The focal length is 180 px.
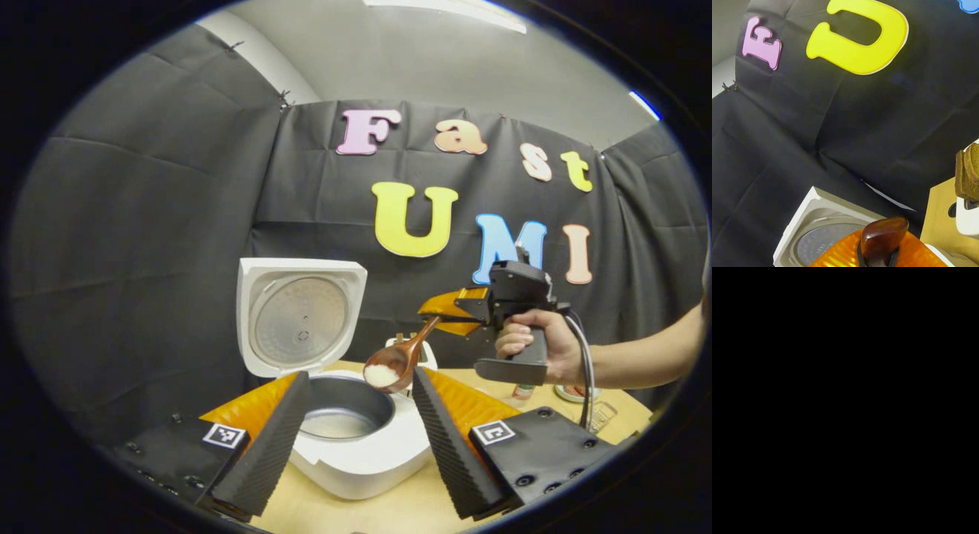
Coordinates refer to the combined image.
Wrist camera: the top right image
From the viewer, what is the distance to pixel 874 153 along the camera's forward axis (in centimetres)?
67.6

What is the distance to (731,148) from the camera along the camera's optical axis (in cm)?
92.9

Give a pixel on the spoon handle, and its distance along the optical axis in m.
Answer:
(880, 243), 0.082 m

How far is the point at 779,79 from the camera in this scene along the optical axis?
69.6 cm

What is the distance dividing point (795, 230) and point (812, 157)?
0.551 m

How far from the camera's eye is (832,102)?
25.27 inches

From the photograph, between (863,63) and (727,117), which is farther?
(727,117)

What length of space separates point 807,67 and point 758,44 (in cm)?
33.6

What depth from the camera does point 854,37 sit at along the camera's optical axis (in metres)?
0.455

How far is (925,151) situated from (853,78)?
374 mm

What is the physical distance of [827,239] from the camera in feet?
0.805

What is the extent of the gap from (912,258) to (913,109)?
497 mm

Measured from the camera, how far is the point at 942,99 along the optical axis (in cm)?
44.3

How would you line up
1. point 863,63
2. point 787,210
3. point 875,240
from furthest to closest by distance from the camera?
point 787,210 → point 863,63 → point 875,240

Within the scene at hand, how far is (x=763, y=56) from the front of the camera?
0.671 metres

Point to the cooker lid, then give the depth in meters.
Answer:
(819, 232), 0.243 meters

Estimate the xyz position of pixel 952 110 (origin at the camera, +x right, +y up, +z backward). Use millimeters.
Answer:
(303, 86, -443)

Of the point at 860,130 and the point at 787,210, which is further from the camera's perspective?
the point at 787,210

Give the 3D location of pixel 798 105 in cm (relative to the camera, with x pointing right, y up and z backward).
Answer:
(-20.0, 13.4, -72.5)
